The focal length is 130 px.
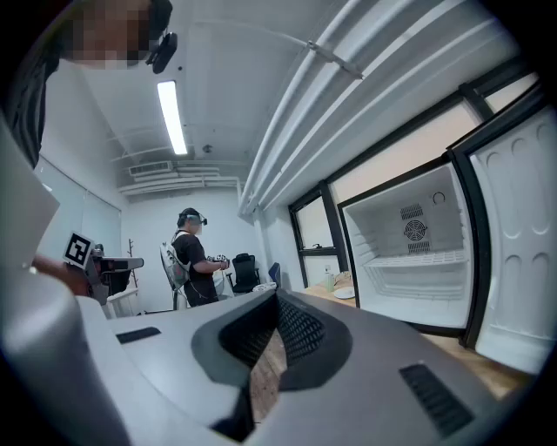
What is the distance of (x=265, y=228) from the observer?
287.4 cm

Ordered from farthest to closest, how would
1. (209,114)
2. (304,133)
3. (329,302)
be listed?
(209,114), (304,133), (329,302)

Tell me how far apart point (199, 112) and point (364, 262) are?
2.687 m

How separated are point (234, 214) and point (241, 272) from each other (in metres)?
1.301

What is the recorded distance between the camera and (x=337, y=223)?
4.853 feet

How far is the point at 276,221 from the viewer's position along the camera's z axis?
93.62 inches

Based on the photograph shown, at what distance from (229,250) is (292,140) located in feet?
8.064

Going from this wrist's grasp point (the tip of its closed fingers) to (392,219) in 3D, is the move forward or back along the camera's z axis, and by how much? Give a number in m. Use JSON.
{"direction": "forward", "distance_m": 0.356}

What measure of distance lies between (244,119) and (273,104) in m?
0.567

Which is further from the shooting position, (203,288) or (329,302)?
(203,288)

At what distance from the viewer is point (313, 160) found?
1320 mm

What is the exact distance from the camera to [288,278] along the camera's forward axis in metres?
2.192

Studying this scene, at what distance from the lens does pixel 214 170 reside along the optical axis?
8.452ft

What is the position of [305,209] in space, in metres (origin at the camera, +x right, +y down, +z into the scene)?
(0.428, -0.259, 2.039)

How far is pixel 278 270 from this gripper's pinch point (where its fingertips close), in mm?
2030

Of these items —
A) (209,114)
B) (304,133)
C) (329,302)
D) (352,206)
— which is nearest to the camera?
(329,302)

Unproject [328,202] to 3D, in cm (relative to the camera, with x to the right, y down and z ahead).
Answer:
(60.8, -28.1, 150.8)

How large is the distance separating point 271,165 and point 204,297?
1.537 meters

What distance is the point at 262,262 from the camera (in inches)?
110.44

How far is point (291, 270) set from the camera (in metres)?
2.180

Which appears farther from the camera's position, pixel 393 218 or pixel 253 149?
pixel 253 149

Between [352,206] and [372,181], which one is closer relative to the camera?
[352,206]

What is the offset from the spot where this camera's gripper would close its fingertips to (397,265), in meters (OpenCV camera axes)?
(0.394, 0.075, 0.223)

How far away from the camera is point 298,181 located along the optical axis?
1.624m

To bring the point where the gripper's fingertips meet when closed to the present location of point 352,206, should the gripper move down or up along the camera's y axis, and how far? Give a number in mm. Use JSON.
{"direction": "up", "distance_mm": 126}

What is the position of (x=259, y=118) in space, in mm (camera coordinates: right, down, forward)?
(-309, -1832, 1852)

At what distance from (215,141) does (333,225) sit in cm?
257.7
